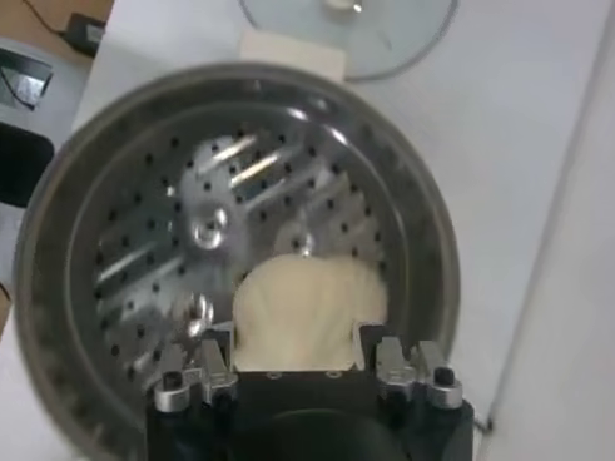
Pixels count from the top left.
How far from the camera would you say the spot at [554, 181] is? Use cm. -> Around 55.5 cm.
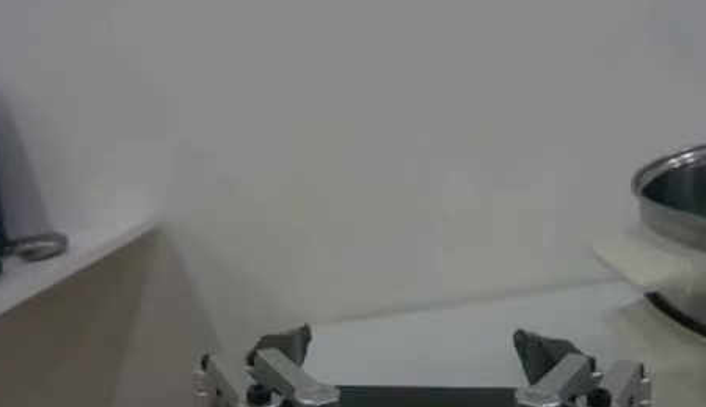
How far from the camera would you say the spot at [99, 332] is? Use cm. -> Around 86.9 cm.
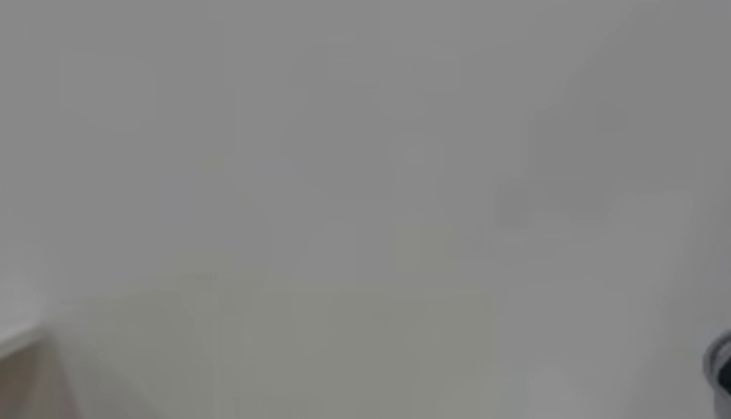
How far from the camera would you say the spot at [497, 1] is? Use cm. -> Around 68.9 cm.
